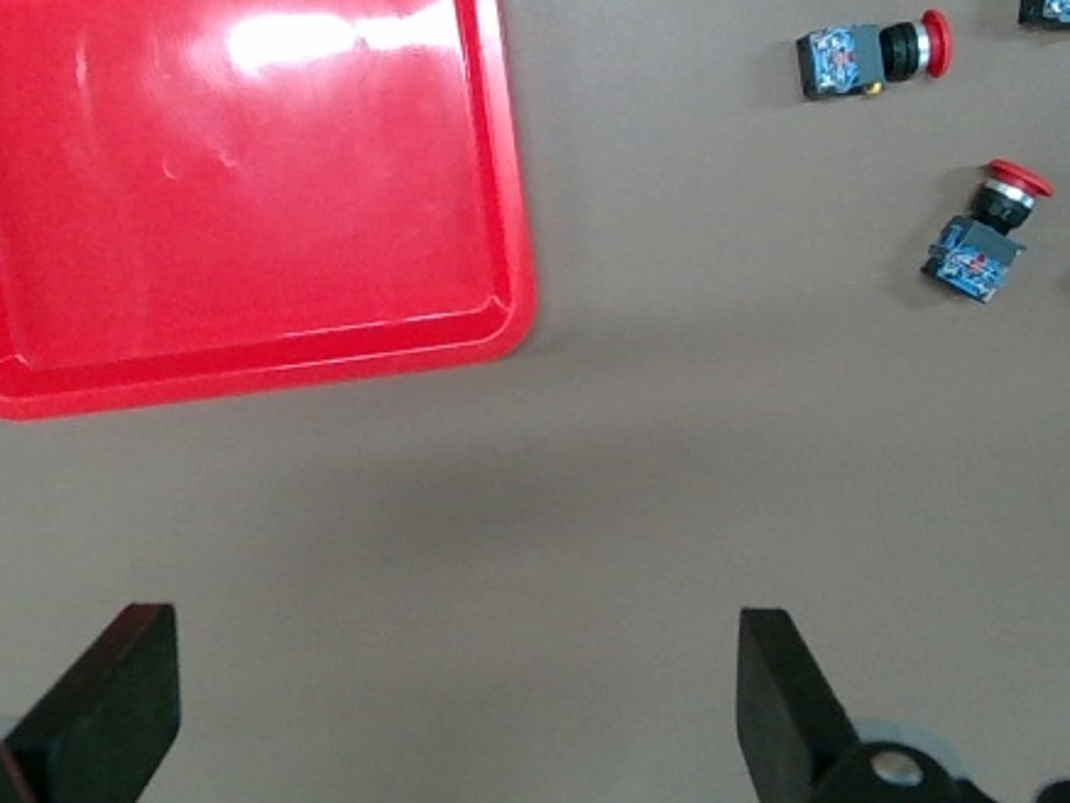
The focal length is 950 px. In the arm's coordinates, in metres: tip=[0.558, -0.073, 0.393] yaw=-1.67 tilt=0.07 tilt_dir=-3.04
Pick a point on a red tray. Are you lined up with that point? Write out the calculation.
Red tray: pixel (209, 148)
Going straight down, the gripper lands at: (495, 274)
Gap right in the picture ≈ -0.162 m
Gap up in the picture ≈ 0.074 m
Picture right, in the arm's axes = (cos(yaw), sin(yaw)) = (cos(-1.67), sin(-1.67)) = (-0.099, -0.995)
Picture up, in the arm's axes = (-sin(yaw), cos(yaw)) = (0.995, -0.099)
Move = gap right · picture right + gap up · picture up = -0.162 · (-0.099, -0.995) + 0.074 · (0.995, -0.099) = (0.090, 0.154) m
New position = tip + move = (0.558, -0.073) + (0.090, 0.154) = (0.648, 0.081) m
Length of the move = √(0.090² + 0.154²) = 0.178 m
Lined up (within 0.02 m)? 0.178 ≥ 0.02, so no
